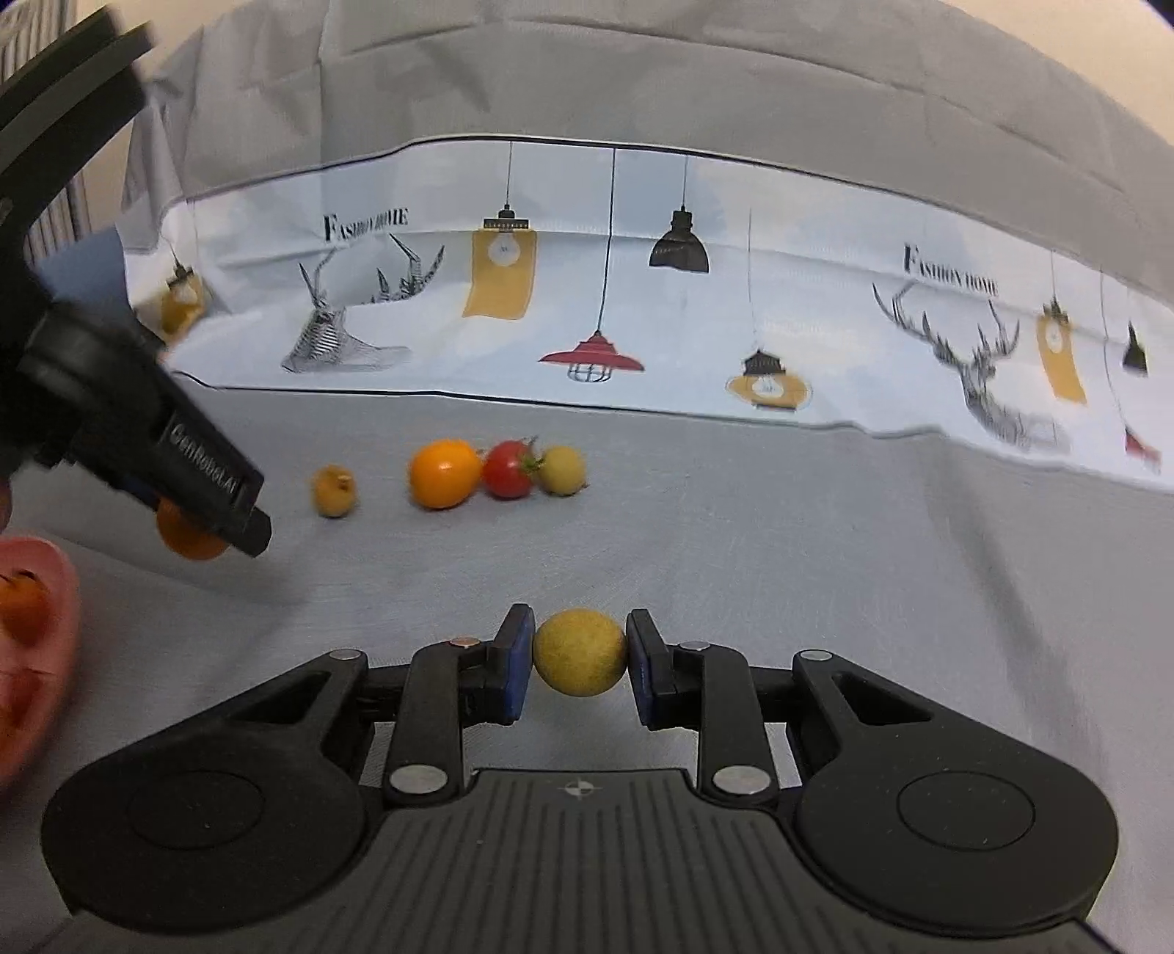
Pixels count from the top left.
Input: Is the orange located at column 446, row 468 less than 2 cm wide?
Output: no
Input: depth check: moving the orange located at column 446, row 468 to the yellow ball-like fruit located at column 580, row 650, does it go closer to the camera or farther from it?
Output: closer
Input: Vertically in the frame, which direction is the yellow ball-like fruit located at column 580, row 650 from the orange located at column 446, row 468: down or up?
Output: down
